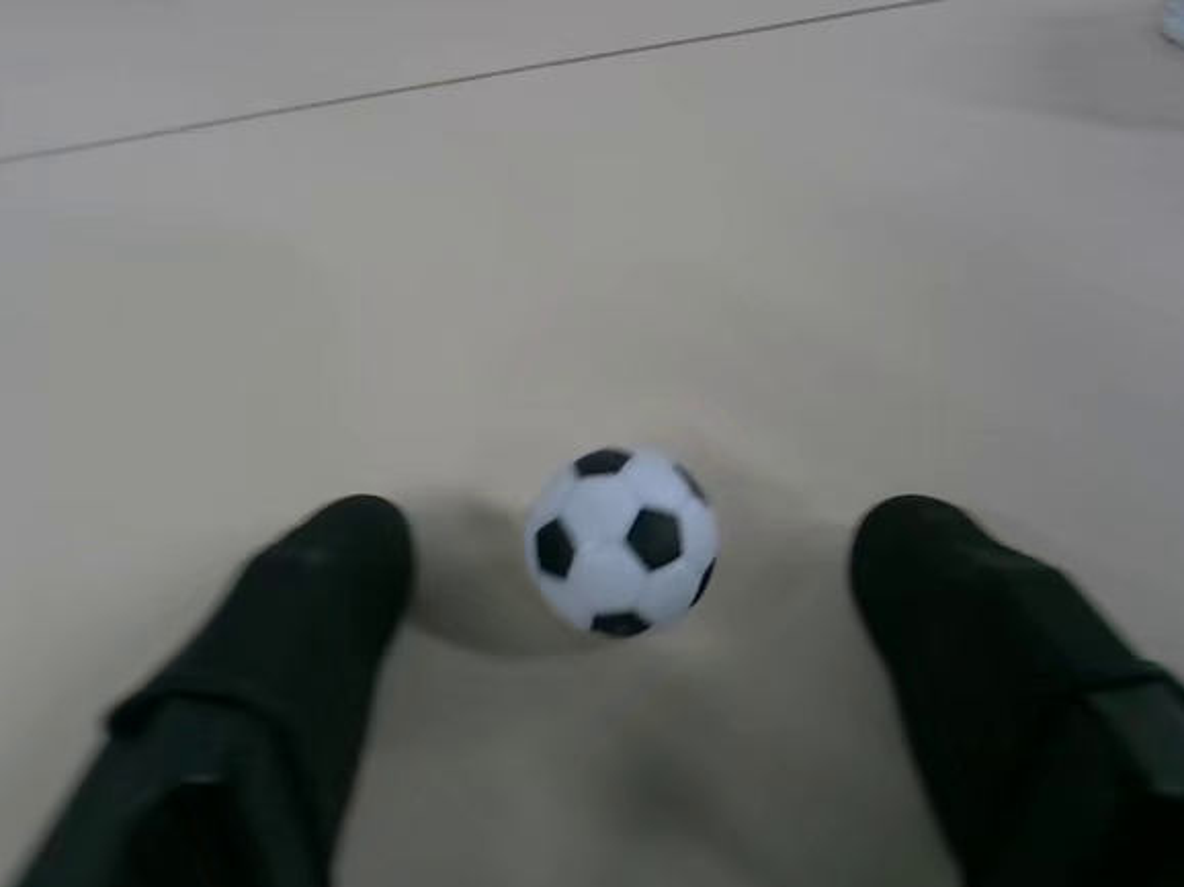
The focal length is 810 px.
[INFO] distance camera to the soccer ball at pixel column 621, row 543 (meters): 0.087
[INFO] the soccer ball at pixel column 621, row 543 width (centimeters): 2.1
